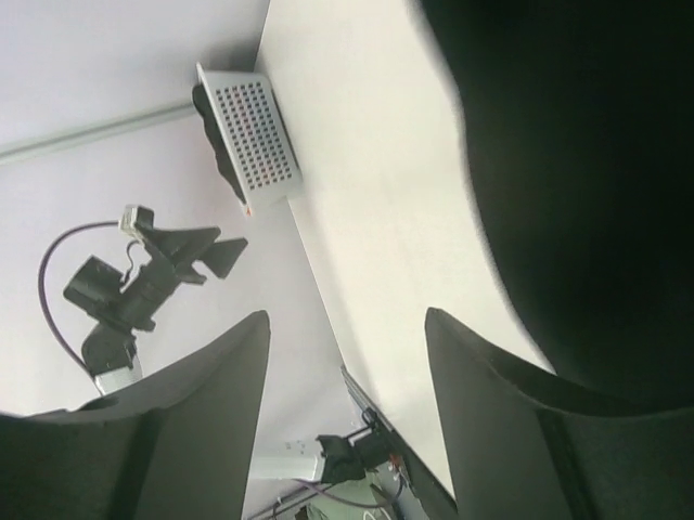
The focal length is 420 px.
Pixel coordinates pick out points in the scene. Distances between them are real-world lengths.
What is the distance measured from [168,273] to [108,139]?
48.3 centimetres

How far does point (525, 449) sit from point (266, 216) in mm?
998

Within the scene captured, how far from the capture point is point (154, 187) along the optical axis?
940 millimetres

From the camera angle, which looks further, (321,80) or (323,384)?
(323,384)

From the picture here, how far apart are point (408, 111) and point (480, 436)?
0.314m

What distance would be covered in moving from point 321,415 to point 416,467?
50.8cm

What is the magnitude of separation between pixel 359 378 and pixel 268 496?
0.490m

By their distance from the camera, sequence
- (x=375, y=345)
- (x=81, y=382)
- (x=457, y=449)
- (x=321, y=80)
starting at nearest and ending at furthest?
1. (x=457, y=449)
2. (x=321, y=80)
3. (x=375, y=345)
4. (x=81, y=382)

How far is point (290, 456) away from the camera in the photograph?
30.06 inches

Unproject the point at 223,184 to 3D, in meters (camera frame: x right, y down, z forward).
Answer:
(-0.305, -0.193, 0.988)

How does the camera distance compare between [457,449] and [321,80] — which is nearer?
[457,449]

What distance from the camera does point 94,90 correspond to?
2.166 ft

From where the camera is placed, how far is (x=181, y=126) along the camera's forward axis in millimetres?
942

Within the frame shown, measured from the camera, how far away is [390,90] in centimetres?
37.2

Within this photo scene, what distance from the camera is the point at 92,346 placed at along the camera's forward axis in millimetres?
594

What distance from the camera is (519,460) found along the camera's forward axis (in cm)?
7.6

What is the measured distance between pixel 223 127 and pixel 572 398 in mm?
662

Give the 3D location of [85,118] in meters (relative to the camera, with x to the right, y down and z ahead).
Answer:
(-0.519, -0.285, 0.790)

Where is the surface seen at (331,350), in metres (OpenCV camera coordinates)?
(-0.053, 0.236, 1.133)

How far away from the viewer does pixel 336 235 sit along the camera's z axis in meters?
0.707

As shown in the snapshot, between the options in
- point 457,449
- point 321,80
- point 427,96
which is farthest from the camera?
point 321,80

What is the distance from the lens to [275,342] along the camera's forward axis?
108.2 centimetres
